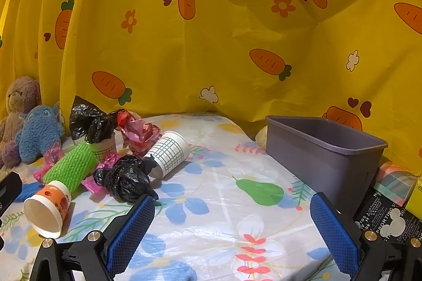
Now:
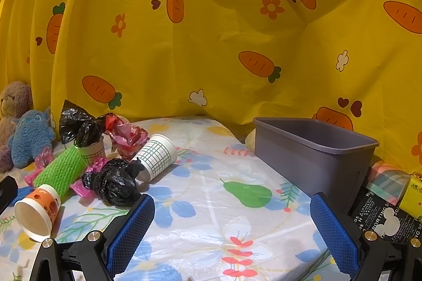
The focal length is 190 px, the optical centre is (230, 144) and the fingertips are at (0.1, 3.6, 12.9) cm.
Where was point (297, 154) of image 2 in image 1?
[309, 153]
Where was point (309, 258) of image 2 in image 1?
[320, 255]
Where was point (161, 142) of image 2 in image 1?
[174, 138]
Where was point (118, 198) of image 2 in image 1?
[131, 194]
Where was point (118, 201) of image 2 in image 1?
[131, 198]
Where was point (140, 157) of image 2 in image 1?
[153, 154]
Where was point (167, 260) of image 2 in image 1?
[181, 257]
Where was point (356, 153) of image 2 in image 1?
[367, 154]
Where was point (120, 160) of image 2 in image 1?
[132, 156]
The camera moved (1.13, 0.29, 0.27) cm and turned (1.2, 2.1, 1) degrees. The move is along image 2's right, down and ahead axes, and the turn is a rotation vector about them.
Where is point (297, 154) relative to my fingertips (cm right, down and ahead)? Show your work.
In image 1: (309, 153)
Lens distortion: small
Without the rotation = (309, 153) rotated by (-1.2, -2.1, -1) degrees = (301, 156)
Parallax in x = 301 − 297 = 4 px, too small to triangulate
Depth ≈ 30.0 cm
Right of the camera ≈ 11.1 cm
Down from the camera ≈ 1.6 cm
Offset = (right, down, depth) − fingertips = (11.1, 1.6, 30.0) − (0.1, 3.6, 12.9) = (11.0, -2.0, 17.1) cm
Would the fingertips close on that exact spot? no
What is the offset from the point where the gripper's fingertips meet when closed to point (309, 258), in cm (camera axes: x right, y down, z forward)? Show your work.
In image 1: (320, 255)
Lens distortion: too large to triangulate
Depth ≈ 17.7 cm
Right of the camera ≈ 9.2 cm
Down from the camera ≈ 13.2 cm
Offset = (right, down, depth) − fingertips = (9.2, 13.2, 17.7) − (0.1, 3.6, 12.9) = (9.1, 9.6, 4.8) cm
Would the fingertips close on that exact spot? no
